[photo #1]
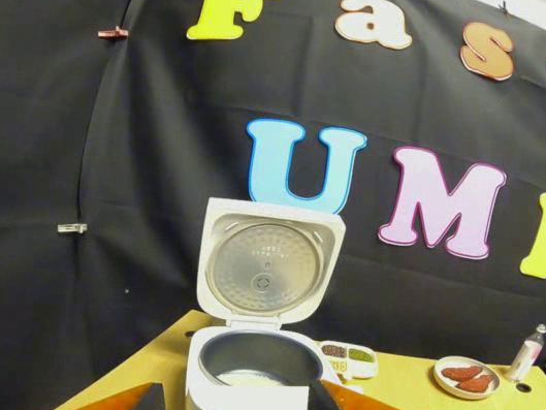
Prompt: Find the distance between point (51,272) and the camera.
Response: 80.9 centimetres

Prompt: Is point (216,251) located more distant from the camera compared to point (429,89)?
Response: No

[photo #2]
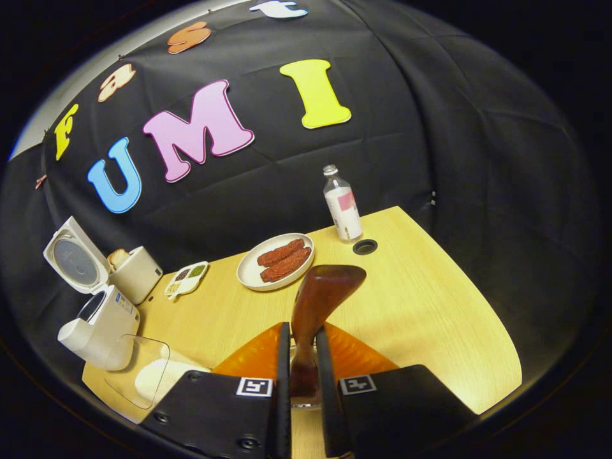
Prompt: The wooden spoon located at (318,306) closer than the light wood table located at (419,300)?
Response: Yes

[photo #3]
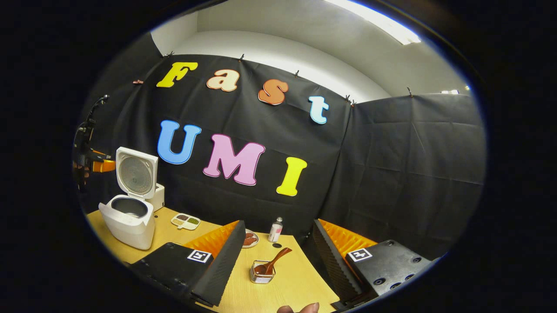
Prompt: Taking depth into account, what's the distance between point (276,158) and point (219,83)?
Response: 75.6 centimetres

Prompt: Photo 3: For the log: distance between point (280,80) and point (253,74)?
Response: 22.5 centimetres

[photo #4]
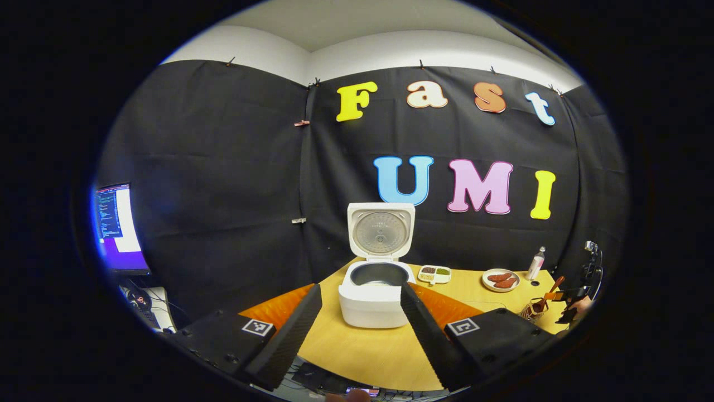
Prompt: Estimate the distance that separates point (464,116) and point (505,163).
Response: 34.6 centimetres

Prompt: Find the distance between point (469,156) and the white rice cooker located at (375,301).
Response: 83.6 centimetres

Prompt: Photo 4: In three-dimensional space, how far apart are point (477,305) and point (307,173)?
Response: 124.5 centimetres

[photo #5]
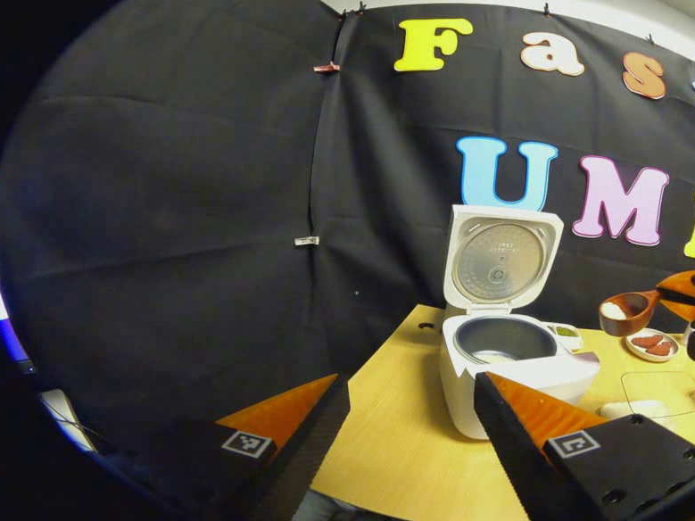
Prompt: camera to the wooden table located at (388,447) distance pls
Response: 38.5 centimetres

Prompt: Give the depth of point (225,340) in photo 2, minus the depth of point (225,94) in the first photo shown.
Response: -62.5 centimetres

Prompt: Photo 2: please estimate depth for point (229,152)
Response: 56.7 centimetres

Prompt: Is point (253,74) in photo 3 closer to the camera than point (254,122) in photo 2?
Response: No

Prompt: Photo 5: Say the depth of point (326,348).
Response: 117.4 centimetres

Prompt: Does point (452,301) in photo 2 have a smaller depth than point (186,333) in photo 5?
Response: Yes

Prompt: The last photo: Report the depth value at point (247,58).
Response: 60.6 centimetres

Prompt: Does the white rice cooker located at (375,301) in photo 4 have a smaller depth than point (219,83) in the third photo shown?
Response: Yes

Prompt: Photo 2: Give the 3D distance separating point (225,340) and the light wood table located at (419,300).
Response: 33.5 centimetres

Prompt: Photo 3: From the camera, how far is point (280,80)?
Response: 96.1 centimetres

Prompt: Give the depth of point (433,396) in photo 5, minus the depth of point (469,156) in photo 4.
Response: -22.6 centimetres

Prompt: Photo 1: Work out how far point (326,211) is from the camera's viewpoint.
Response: 90.2 centimetres

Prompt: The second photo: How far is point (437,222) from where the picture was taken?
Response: 71.2 centimetres

